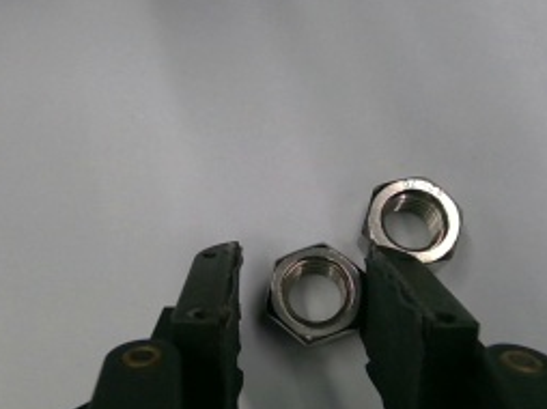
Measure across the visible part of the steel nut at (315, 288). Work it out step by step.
True span ≈ 2.2 cm
Opposite edges: (315, 246), (315, 343)
Apparent span = 343 - 246 = 97 px
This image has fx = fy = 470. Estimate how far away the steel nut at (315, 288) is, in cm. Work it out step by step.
Depth = focal length * true span / apparent span = 470 * 2.2 / 97 = 10.7 cm
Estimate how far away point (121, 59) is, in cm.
14.1
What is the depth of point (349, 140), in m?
0.127
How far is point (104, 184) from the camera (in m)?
0.129
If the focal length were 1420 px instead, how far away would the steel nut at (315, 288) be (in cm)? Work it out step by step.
Depth = focal length * true span / apparent span = 1420 * 2.2 / 97 = 32.2 cm
